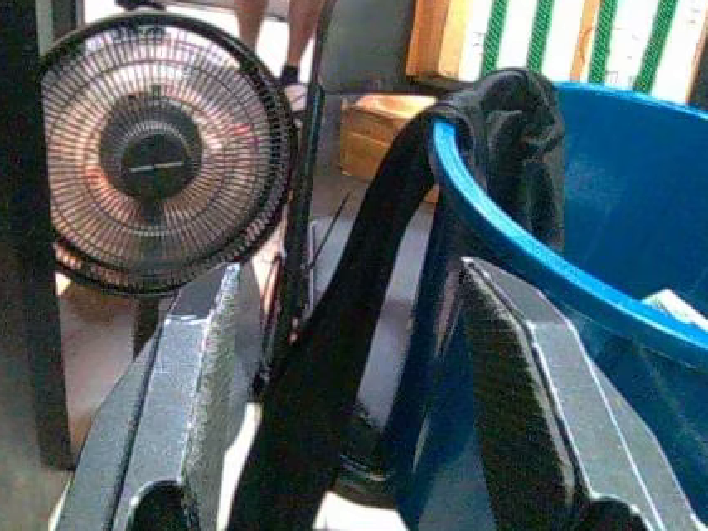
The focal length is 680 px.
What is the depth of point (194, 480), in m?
0.072
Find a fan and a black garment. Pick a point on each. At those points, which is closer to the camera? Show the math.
Fan: at (169, 123), depth: about 71.7 cm
Black garment: at (509, 120), depth: about 43.6 cm
Depths: 43.6 < 71.7
Closer to the camera: black garment
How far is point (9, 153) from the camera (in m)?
0.519
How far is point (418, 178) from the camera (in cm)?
41.3
